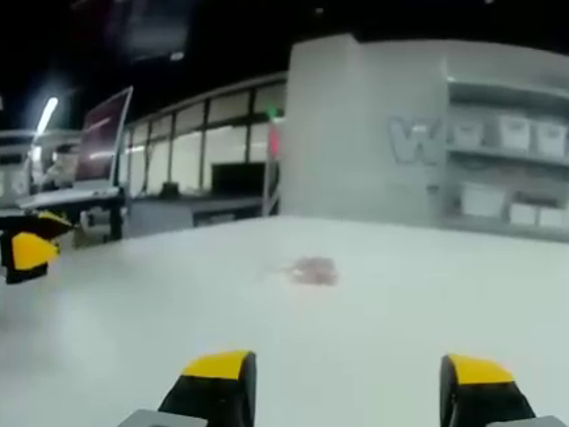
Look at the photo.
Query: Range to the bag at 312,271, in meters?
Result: 0.436
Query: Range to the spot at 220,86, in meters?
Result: 3.902
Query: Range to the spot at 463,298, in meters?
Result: 0.309
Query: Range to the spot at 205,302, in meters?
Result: 0.326
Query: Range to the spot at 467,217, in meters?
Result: 1.811
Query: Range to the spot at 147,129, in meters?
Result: 5.069
